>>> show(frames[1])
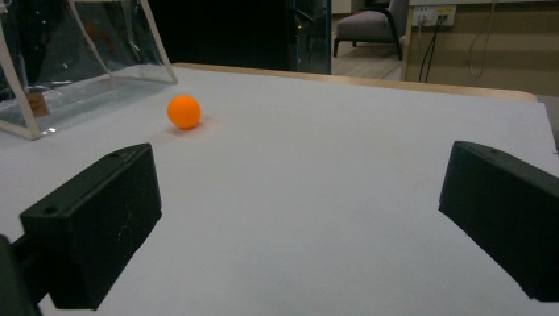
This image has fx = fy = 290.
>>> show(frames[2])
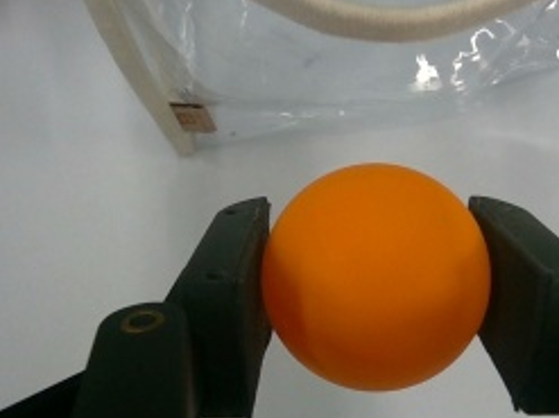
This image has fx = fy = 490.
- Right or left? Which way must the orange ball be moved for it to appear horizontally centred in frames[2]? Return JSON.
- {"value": "left"}
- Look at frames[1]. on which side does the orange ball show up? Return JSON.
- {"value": "left"}
